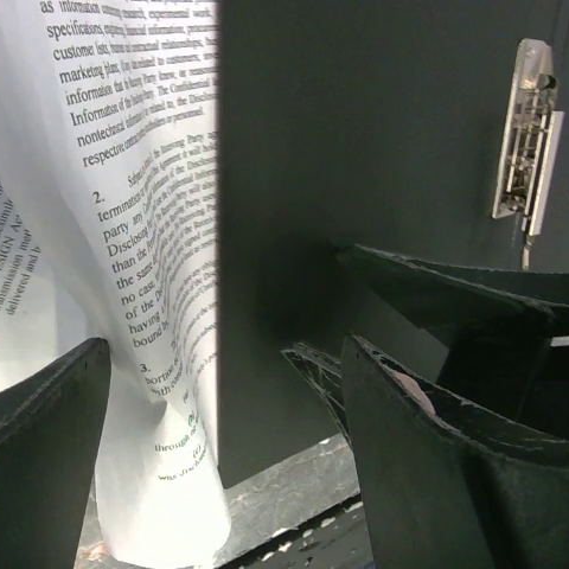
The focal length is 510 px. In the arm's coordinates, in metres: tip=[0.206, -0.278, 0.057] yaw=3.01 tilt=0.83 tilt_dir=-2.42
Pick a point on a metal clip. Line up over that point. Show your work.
Metal clip: at (534, 121)
Spot straight below the gripper: (168, 318)
Offset right in the image ≈ 0.249 m
Offset up in the image ≈ 0.065 m
Image right, in the arm's axes = (cos(yaw), sin(yaw)) = (cos(3.01), sin(3.01)) = (-0.991, 0.131)
Image up, in the arm's axes = (-sin(yaw), cos(yaw)) = (-0.131, -0.991)
Move = offset right × image right + offset up × image up = 0.249 × (-0.991, 0.131) + 0.065 × (-0.131, -0.991) = (-0.255, -0.032) m
Goal = tip + move = (0.206, -0.278) + (-0.255, -0.032) = (-0.049, -0.310) m
Length of the move = √((-0.255)² + (-0.032)²) = 0.257 m
Already lined up (within 0.02 m)? 0.257 ≥ 0.02, so no
